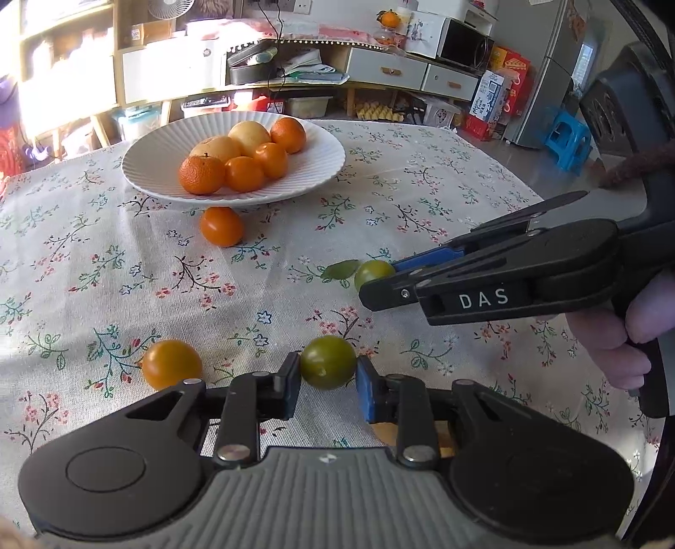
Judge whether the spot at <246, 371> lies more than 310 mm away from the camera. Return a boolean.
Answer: false
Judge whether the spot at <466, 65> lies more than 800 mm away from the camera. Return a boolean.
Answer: true
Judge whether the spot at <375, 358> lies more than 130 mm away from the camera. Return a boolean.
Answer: true
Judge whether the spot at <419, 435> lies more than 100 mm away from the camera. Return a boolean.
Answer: false
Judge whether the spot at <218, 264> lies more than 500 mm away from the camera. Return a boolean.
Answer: false
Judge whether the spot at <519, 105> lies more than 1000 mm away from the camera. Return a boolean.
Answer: true
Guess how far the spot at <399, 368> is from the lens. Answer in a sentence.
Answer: The photo places the spot at <399, 368> at a depth of 183 mm.
